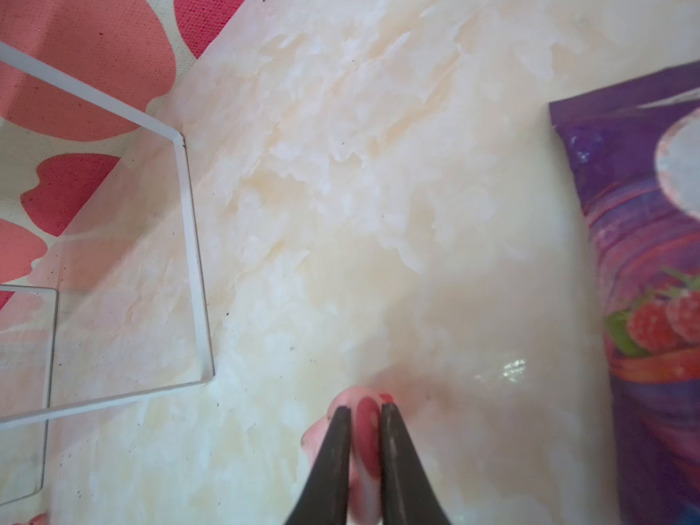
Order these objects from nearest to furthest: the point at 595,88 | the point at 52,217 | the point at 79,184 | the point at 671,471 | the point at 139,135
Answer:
the point at 671,471
the point at 595,88
the point at 139,135
the point at 79,184
the point at 52,217

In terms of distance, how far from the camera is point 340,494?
0.06 m

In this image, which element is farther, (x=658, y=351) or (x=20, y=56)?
(x=20, y=56)

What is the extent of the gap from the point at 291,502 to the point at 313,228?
12.7 centimetres

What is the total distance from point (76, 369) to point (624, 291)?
0.43 meters

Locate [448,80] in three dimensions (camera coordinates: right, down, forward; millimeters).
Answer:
(46, -80, 133)

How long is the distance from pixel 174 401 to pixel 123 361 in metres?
0.09

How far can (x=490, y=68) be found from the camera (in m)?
0.12

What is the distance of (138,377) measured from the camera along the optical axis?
24.7cm

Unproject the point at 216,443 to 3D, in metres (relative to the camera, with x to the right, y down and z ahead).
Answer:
(-0.079, 0.100, 0.184)

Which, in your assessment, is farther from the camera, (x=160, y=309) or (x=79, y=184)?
(x=79, y=184)

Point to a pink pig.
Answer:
[317,437]

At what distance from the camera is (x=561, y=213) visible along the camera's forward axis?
3.99 inches

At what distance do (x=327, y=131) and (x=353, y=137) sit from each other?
0.069 feet

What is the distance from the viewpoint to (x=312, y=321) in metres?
0.16

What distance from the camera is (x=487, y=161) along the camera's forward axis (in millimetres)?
118

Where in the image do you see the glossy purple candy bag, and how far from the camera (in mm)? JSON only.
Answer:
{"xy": [693, 297], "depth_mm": 63}

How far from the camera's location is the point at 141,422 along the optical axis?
0.23 m

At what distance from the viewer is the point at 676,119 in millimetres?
71
